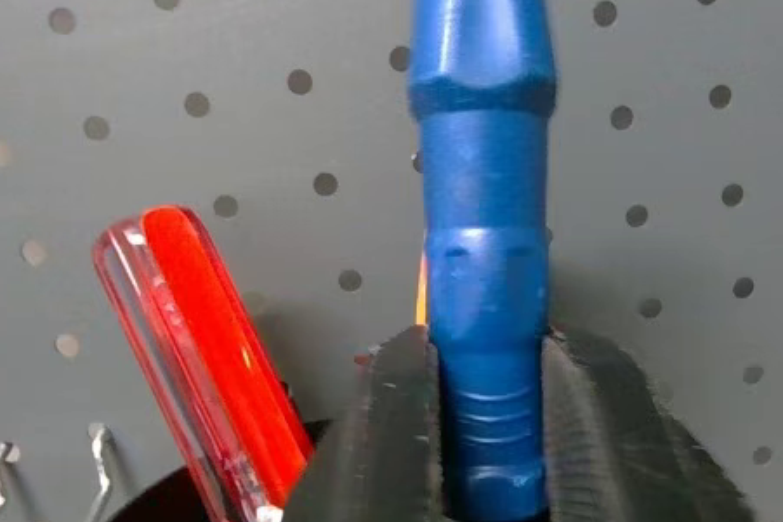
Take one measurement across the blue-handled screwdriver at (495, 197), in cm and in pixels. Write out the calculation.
Real size ≈ 1.6 cm
Opposite edges: (424, 197), (546, 197)
Size in pixels = 546 - 424 = 122 px
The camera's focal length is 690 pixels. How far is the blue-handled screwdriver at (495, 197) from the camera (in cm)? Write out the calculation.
Distance from the camera = focal length · real size / size in pixels = 690 · 1.6 / 122 = 9.0 cm
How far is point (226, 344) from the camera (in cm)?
14.3
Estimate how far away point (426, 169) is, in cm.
9.3
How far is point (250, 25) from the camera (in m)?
0.188
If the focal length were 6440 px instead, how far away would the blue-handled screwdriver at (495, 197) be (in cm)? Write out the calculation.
Distance from the camera = focal length · real size / size in pixels = 6440 · 1.6 / 122 = 84.5 cm
